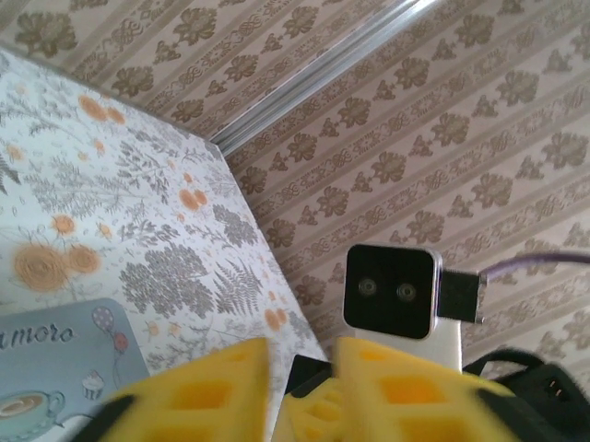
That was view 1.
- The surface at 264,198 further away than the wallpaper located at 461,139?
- Yes.
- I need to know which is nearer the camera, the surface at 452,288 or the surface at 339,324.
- The surface at 452,288.
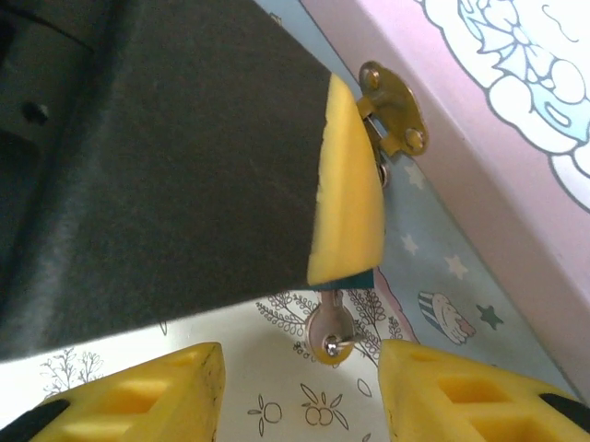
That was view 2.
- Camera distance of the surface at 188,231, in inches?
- 1.7 inches.
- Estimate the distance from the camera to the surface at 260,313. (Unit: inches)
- 4.7 inches.
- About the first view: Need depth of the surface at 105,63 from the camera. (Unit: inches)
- 20.5 inches.
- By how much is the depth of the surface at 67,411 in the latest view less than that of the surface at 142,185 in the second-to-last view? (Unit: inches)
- 16.7 inches.
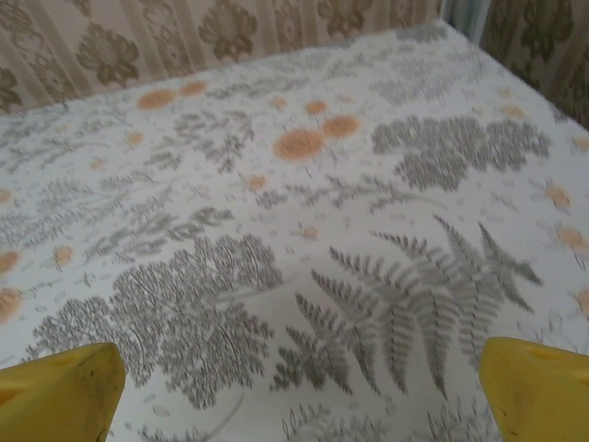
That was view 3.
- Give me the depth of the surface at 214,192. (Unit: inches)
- 10.8 inches.
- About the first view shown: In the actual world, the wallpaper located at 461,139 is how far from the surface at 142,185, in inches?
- 22.5 inches.
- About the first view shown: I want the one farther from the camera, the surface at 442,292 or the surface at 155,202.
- The surface at 155,202.
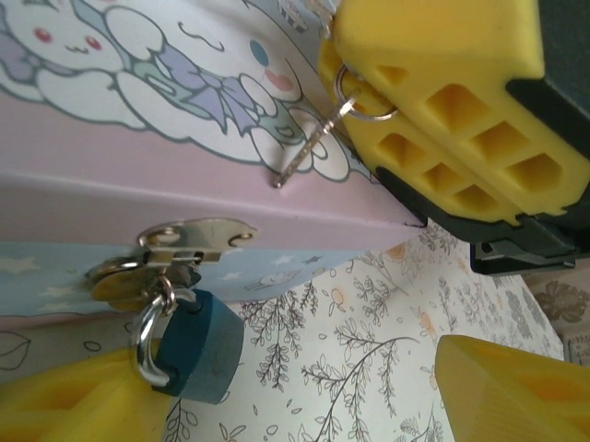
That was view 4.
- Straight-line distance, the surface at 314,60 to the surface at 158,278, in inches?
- 3.0 inches.
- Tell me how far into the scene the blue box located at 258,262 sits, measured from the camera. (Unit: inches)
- 3.9 inches.
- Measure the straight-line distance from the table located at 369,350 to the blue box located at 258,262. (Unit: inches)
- 4.6 inches.
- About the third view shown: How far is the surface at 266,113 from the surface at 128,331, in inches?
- 8.6 inches.
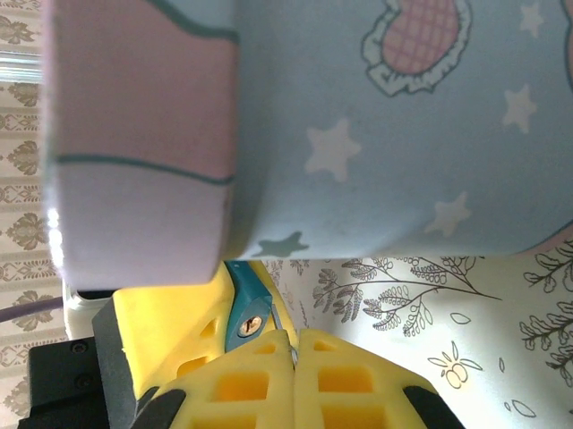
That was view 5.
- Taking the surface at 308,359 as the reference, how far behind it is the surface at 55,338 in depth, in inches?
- 21.1 inches.
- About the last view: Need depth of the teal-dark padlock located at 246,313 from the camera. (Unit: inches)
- 3.9 inches.
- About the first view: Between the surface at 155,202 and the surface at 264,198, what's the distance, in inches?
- 13.8 inches.
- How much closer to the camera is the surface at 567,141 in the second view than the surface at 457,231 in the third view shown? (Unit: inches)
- 6.2 inches.
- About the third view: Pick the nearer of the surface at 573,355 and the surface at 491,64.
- The surface at 573,355.
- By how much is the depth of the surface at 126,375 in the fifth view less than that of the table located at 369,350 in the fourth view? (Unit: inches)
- 3.4 inches.
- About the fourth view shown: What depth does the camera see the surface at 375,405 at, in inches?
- 6.7 inches.
